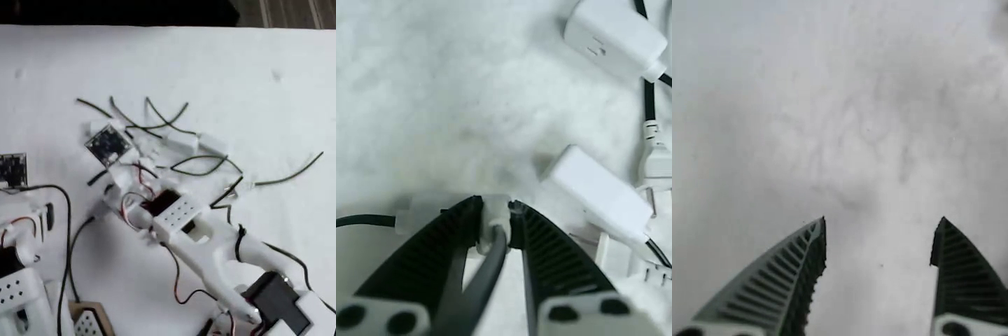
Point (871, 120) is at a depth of 0.162 m.
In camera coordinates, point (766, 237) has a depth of 0.160 m.
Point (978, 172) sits 0.152 m from the camera.
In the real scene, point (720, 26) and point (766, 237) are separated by 0.123 m, point to point.
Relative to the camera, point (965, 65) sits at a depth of 0.160 m.
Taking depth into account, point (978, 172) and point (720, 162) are 0.131 m apart.
